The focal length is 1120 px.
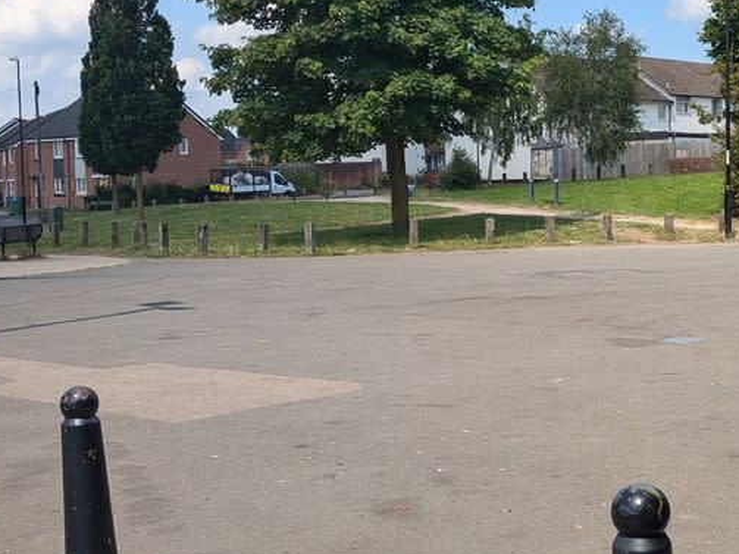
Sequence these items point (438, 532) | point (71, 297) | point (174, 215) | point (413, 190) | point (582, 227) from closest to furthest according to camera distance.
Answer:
point (438, 532), point (71, 297), point (582, 227), point (174, 215), point (413, 190)

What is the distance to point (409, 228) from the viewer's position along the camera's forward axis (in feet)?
103

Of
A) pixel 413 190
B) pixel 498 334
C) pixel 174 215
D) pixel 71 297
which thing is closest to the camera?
pixel 498 334

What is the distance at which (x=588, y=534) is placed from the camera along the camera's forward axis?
5.26 m

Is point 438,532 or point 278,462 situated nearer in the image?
point 438,532

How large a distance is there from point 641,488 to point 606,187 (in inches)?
1926

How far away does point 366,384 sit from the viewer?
9339mm

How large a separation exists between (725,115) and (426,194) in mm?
27956

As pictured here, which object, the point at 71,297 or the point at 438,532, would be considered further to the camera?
the point at 71,297

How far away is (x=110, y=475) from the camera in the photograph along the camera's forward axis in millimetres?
6505

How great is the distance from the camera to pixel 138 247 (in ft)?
103

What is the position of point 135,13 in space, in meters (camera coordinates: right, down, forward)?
(-11.79, -13.28, 56.12)

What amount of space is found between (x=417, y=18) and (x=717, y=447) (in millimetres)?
23388

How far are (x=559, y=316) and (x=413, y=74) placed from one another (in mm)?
15801

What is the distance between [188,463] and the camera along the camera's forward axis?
6756mm

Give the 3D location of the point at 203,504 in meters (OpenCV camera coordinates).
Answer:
(-0.88, 1.20, 5.87)

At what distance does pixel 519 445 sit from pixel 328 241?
24.6 metres

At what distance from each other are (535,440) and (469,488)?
121 cm

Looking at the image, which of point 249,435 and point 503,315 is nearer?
point 249,435

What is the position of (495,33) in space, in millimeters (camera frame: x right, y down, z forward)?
(3306, -6411, 29844)

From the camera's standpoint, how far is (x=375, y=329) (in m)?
12.9

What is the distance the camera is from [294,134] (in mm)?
29189

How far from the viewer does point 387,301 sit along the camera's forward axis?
1603 cm
